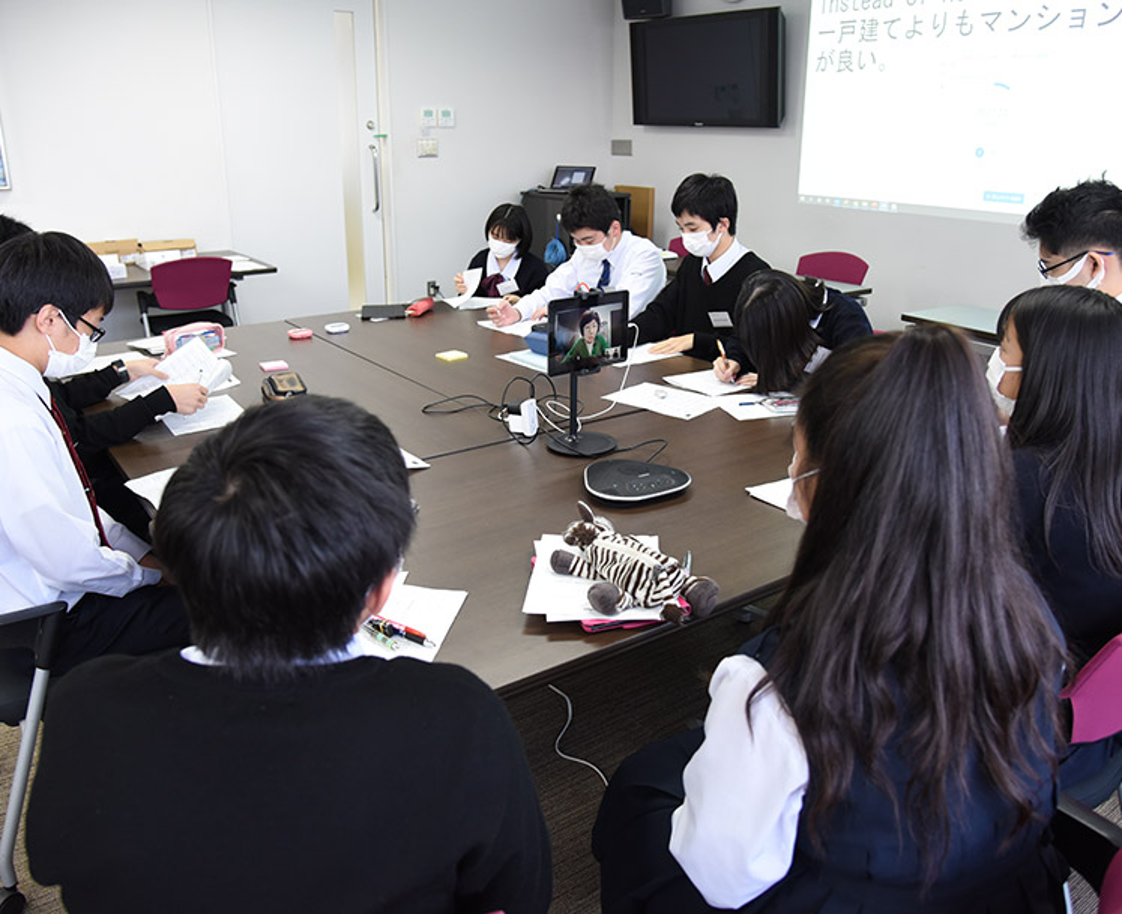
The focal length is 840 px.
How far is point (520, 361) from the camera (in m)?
2.938
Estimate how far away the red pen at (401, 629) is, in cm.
132.0
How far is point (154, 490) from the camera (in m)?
1.867
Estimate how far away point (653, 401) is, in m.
2.502
